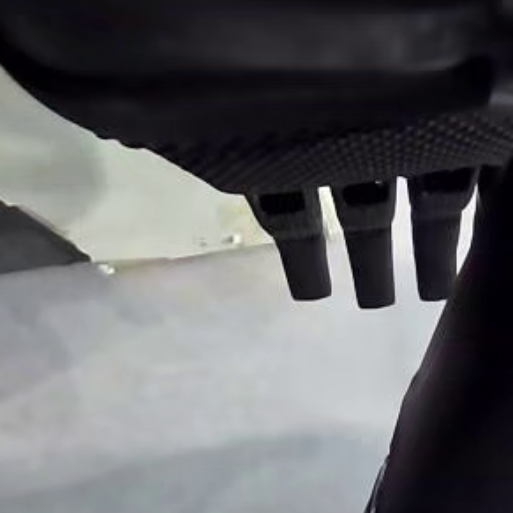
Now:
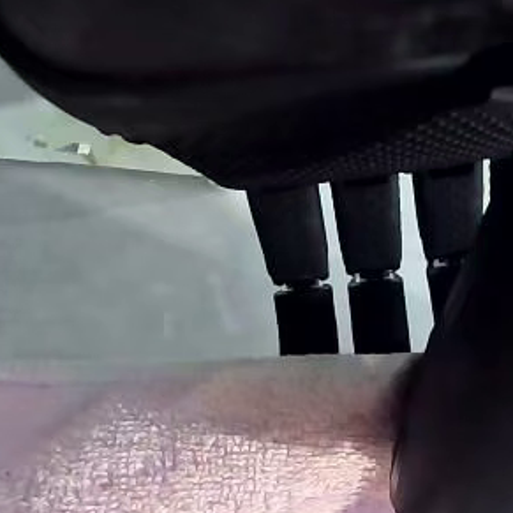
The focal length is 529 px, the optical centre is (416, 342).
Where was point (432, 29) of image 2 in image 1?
on the gripper
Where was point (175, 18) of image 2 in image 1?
on the gripper
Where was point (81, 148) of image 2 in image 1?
[224, 235]
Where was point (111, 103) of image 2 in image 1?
on the gripper
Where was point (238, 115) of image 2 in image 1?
on the gripper
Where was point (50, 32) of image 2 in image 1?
on the gripper
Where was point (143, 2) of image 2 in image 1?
on the gripper
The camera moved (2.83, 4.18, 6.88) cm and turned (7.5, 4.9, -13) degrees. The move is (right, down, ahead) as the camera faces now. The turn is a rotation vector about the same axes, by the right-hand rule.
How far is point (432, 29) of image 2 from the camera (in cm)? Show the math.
Match in image 1: it moves with the camera, so can't triangulate
Depth ≈ 4.8 cm
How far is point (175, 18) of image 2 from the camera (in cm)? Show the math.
Match in image 1: it moves with the camera, so can't triangulate
Depth ≈ 4.6 cm
